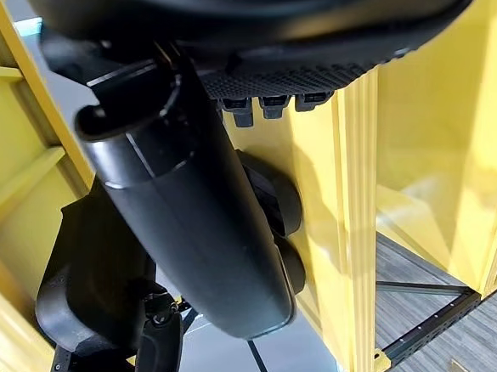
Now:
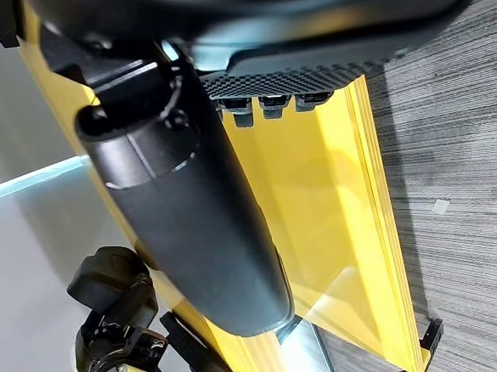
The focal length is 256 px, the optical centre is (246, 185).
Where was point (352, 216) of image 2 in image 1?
[492, 82]
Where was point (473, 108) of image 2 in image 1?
out of view
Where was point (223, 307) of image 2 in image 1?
on the gripper
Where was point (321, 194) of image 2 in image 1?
[458, 51]
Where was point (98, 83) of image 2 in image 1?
on the gripper
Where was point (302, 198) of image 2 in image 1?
[424, 62]
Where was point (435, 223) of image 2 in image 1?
out of view
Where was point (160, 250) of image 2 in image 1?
on the gripper
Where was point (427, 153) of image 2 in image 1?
out of view
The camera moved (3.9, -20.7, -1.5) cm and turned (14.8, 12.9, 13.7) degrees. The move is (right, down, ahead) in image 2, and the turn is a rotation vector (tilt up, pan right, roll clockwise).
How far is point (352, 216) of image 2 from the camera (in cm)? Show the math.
Same point in image 1: (492, 82)
Lens distortion: small
Without the rotation = (492, 82) rotated by (-14.8, -12.9, -13.7) degrees = (370, 125)
Disparity in y = 125 - 216 = -91 px
Pixels from centre = 125 - 185 = -60 px
Depth = (focal length · move down - pixels from centre · move ahead) / disparity = (256 · (-20.7) - (-60) · (-1.5)) / (-91) = (-5299.2 - 90) / (-91) = -5389.2 / (-91) = 59.2 cm
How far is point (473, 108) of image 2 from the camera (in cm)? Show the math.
Same point in image 1: out of view, so can't triangulate
Estimated depth ≈ 51.6 cm
